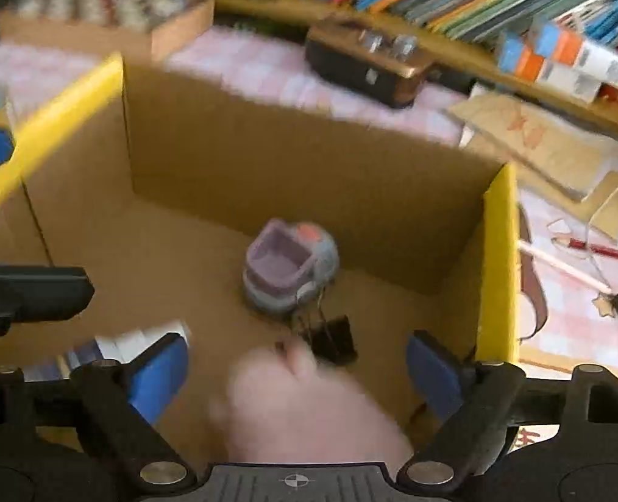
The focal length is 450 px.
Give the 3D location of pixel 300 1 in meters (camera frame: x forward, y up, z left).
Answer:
(0.563, 0.344, 0.010)

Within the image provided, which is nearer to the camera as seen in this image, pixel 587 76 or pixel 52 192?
pixel 52 192

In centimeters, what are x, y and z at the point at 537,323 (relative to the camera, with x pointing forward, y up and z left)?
(30.4, -5.5, -16.8)

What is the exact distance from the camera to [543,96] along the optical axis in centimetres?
50.9

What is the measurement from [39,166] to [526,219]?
0.380 metres

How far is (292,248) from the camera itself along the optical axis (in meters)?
0.259

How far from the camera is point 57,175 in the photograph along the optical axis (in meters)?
0.225

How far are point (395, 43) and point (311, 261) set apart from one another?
321mm

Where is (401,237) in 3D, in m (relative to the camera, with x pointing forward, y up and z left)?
(0.273, 0.008, -0.057)

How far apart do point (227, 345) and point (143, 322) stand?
0.054 meters

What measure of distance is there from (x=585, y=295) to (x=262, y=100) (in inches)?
11.62

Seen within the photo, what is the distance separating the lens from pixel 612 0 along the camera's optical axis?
446 millimetres

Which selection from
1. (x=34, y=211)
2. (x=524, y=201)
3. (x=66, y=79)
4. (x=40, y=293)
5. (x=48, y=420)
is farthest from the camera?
(x=66, y=79)

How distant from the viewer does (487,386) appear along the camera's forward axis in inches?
3.33

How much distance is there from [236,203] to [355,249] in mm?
84

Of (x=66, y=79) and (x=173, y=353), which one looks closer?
(x=173, y=353)

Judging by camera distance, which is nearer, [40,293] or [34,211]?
[40,293]

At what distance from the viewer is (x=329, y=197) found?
10.63 inches

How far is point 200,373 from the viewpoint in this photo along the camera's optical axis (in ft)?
0.805

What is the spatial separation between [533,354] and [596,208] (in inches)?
8.55

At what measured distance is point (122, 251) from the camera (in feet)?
0.961

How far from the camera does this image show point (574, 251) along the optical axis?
1.179ft

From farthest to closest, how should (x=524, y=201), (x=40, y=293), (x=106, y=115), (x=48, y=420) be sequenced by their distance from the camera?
(x=524, y=201), (x=106, y=115), (x=40, y=293), (x=48, y=420)
